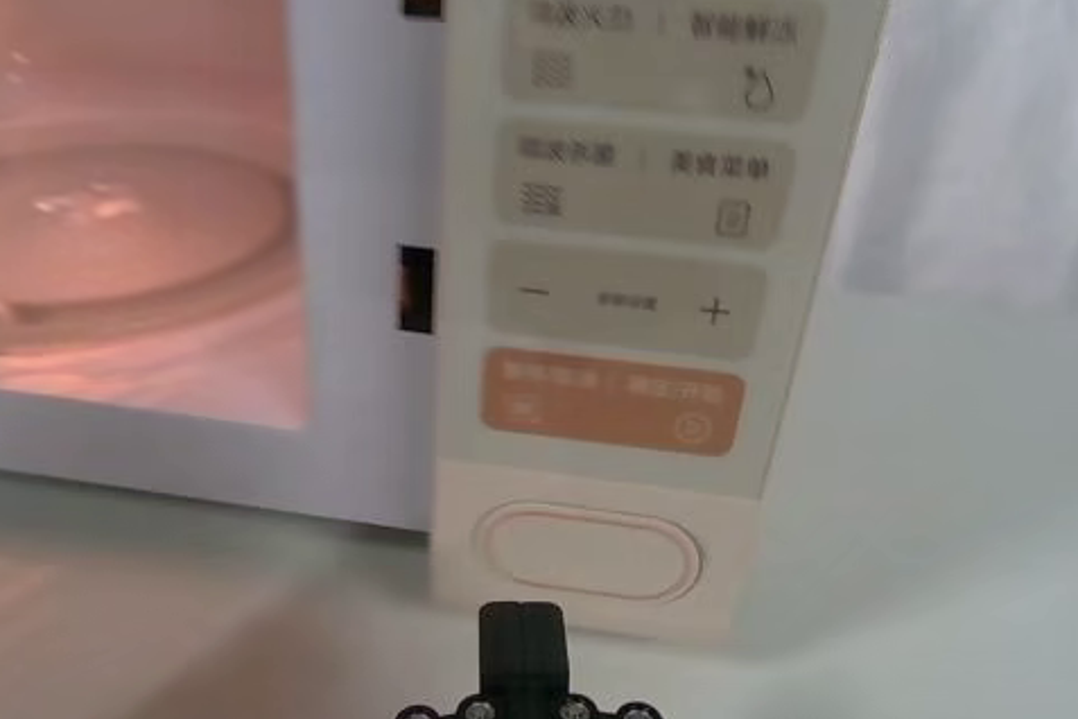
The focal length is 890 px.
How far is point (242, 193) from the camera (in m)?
0.393
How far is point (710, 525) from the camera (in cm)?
21.8
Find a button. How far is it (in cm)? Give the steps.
Location: (586, 557)
Opposite edges: (481, 537), (698, 568)
Apparent span = √((698 - 481)² + (568 - 537)²) = 219 px
True span ≈ 5.5 cm
Depth = focal length · true span / apparent span = 890 · 5.5 / 219 = 22.4 cm
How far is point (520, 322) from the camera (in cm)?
19.8
